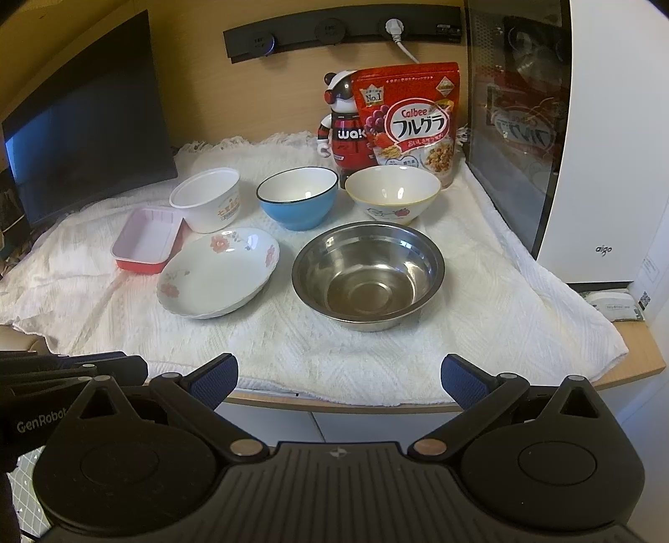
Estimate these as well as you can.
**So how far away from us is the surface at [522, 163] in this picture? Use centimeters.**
34.3 cm

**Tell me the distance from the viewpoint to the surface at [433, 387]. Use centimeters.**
28.5 cm

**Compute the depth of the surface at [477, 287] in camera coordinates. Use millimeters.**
371 mm

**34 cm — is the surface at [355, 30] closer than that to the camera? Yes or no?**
no

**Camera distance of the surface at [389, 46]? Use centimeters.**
50.6 cm

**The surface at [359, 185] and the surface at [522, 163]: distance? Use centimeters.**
27.1 cm

